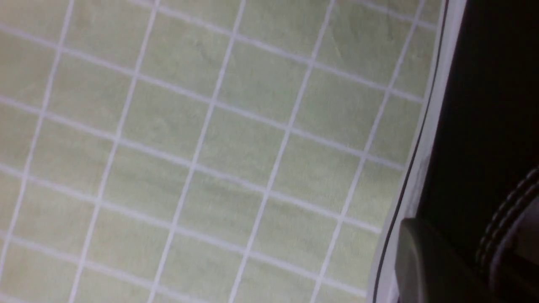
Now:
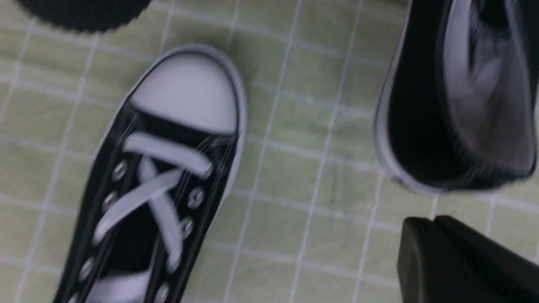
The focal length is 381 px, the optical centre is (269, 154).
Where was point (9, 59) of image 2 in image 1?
out of view
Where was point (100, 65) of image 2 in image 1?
out of view
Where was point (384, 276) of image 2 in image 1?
out of view
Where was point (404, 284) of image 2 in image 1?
on the gripper
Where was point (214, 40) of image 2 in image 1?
out of view
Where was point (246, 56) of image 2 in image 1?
out of view
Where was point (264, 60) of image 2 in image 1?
out of view
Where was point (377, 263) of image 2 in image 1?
out of view
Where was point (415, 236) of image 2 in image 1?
on the gripper
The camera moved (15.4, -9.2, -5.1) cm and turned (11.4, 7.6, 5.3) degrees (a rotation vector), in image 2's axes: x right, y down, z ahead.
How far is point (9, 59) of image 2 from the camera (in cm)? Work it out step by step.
In image 1: out of view, so can't triangulate
Estimated depth ≈ 28.4 cm
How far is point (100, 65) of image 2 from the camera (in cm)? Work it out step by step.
In image 1: out of view, so can't triangulate
Estimated depth ≈ 28.9 cm
